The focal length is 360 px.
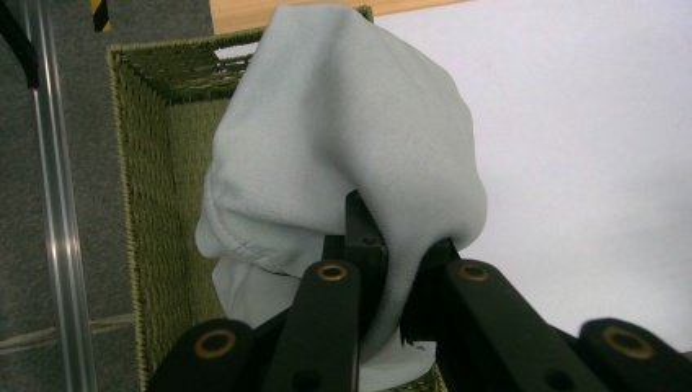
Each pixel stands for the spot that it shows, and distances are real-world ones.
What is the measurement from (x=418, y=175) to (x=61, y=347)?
138.7cm

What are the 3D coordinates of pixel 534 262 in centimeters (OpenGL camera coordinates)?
(23.5, -8.2, -44.1)

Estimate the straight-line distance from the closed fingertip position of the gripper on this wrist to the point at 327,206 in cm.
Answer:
1.7

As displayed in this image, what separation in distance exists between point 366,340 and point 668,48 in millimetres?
622

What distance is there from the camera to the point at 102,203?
1.12 m

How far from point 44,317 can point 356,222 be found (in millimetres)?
1408

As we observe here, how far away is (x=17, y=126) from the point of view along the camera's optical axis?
44.93 inches

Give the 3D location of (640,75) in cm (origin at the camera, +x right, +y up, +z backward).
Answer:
(39.3, 16.1, -47.0)

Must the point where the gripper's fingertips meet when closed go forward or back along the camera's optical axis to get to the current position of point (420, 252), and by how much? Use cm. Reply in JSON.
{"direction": "back", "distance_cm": 2.7}

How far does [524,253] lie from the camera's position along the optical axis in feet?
1.45

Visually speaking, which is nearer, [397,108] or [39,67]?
[397,108]

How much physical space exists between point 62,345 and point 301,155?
133.8 cm

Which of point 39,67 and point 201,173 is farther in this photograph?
point 39,67

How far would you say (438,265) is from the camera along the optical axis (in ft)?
0.28

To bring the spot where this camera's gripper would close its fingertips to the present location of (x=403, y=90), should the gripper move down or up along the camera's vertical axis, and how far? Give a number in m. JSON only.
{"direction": "up", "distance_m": 0.038}

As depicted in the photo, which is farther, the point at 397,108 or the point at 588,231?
the point at 588,231

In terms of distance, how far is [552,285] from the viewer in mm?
438

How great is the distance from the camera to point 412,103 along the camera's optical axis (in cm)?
9.9

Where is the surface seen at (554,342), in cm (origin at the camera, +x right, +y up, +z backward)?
(3.2, -2.2, -5.4)

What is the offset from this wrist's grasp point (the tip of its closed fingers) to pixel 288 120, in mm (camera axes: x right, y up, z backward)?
(-31, 35, -16)

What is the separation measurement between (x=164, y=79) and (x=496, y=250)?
0.45m

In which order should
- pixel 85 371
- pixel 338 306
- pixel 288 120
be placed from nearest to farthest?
pixel 338 306, pixel 288 120, pixel 85 371

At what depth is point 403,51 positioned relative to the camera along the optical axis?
0.13 m

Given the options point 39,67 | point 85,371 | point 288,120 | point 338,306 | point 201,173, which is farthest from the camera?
point 39,67

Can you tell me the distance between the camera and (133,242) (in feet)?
1.04

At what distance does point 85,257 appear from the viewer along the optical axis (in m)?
1.10

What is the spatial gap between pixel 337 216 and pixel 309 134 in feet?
0.10
